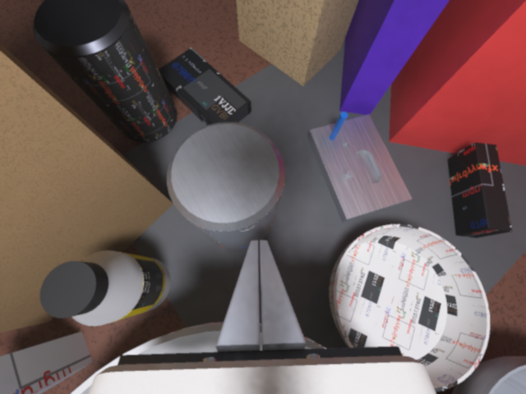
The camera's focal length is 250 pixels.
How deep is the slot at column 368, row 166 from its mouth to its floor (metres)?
0.006 metres
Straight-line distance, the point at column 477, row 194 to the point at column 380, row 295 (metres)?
0.131 metres
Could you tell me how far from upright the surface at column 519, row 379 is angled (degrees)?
48°
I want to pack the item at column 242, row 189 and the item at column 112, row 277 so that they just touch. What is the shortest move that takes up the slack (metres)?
0.048 metres
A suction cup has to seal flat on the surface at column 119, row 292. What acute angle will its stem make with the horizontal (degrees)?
29°
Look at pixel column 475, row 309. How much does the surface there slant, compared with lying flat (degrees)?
84°
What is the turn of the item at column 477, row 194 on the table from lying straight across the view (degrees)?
83°
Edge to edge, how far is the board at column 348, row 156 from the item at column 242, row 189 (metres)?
0.062 metres
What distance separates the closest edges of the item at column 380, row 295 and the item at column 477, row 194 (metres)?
0.038 metres
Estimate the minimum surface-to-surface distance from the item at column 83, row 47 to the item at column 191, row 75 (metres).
0.008 metres
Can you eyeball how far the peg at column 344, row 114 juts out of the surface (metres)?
0.040 metres
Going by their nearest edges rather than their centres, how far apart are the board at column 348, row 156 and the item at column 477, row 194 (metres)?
0.049 metres
